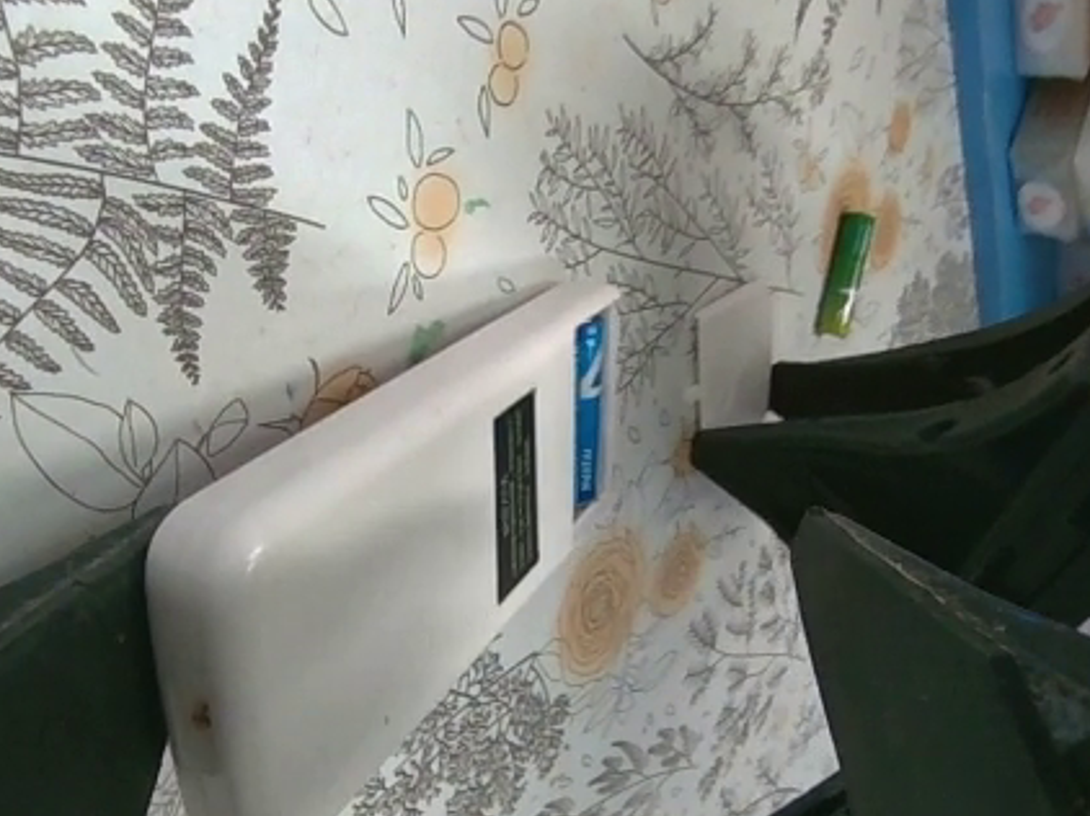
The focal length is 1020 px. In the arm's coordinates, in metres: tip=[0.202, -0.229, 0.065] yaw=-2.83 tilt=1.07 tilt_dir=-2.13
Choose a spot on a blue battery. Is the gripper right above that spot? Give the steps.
Blue battery: pixel (590, 339)
Going straight down, the gripper lands at: (437, 519)
Gap right in the picture ≈ 0.063 m
Gap up in the picture ≈ 0.016 m
Picture right, in the arm's axes = (cos(yaw), sin(yaw)) = (cos(-2.83), sin(-2.83)) = (-0.952, -0.307)
Picture up, in the arm's axes = (-sin(yaw), cos(yaw)) = (0.307, -0.952)
Move = gap right × picture right + gap up × picture up = 0.063 × (-0.952, -0.307) + 0.016 × (0.307, -0.952) = (-0.055, -0.035) m
Goal = tip + move = (0.202, -0.229) + (-0.055, -0.035) = (0.147, -0.264) m
Distance to move = √((-0.055)² + (-0.035)²) = 0.065 m
Lined up (within 0.02 m)? 0.065 ≥ 0.02, so no
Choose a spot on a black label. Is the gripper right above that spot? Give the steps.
Black label: pixel (515, 429)
Going straight down, the gripper lands at: (437, 519)
Gap right in the picture ≈ 0.027 m
Gap up in the picture ≈ 0.007 m
Picture right, in the arm's axes = (cos(yaw), sin(yaw)) = (cos(-2.83), sin(-2.83)) = (-0.952, -0.307)
Picture up, in the arm's axes = (-sin(yaw), cos(yaw)) = (0.307, -0.952)
Move = gap right × picture right + gap up × picture up = 0.027 × (-0.952, -0.307) + 0.007 × (0.307, -0.952) = (-0.024, -0.015) m
Goal = tip + move = (0.202, -0.229) + (-0.024, -0.015) = (0.178, -0.244) m
Distance to move = √((-0.024)² + (-0.015)²) = 0.028 m
Lined up (within 0.02 m)? 0.028 ≥ 0.02, so no
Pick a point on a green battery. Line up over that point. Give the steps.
Green battery: pixel (853, 238)
Going straight down, the gripper lands at: (437, 519)
Gap right in the picture ≈ 0.242 m
Gap up in the picture ≈ 0.023 m
Picture right, in the arm's axes = (cos(yaw), sin(yaw)) = (cos(-2.83), sin(-2.83)) = (-0.952, -0.307)
Picture up, in the arm's axes = (-sin(yaw), cos(yaw)) = (0.307, -0.952)
Move = gap right × picture right + gap up × picture up = 0.242 × (-0.952, -0.307) + 0.023 × (0.307, -0.952) = (-0.223, -0.096) m
Goal = tip + move = (0.202, -0.229) + (-0.223, -0.096) = (-0.021, -0.325) m
Distance to move = √((-0.223)² + (-0.096)²) = 0.243 m
Lined up before the move (within 0.02 m)? 0.243 ≥ 0.02, so no
